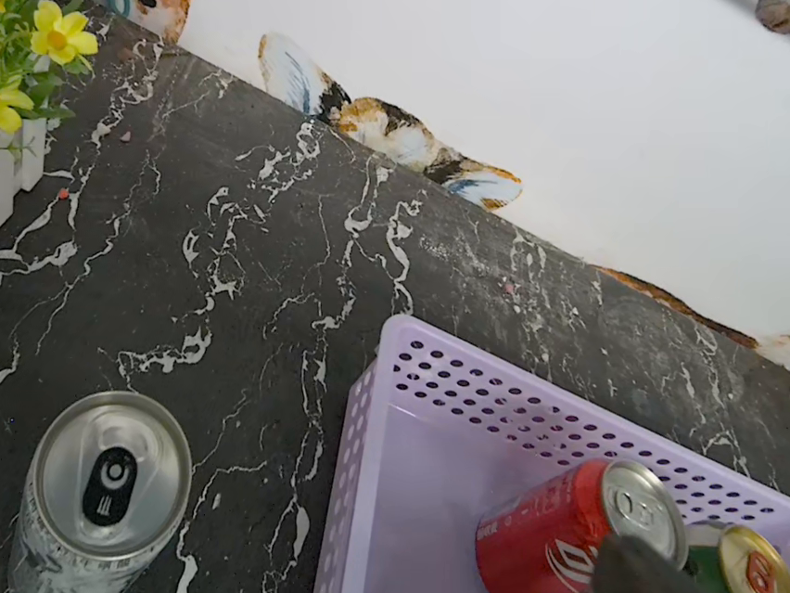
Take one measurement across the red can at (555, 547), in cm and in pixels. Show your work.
Physical span ≈ 12.2 cm
Endpoints: (482, 580), (671, 497)
Apparent span = √((671 - 482)² + (580 - 497)²) = 206 px
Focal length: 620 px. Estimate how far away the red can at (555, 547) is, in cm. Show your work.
Depth = focal length × physical span / apparent span = 620 × 12.2 / 206 = 36.7 cm
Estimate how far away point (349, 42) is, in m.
0.576
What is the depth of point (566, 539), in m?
0.341
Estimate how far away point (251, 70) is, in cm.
62.1
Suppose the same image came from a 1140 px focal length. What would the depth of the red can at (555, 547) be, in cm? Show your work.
Depth = focal length × physical span / apparent span = 1140 × 12.2 / 206 = 67.5 cm
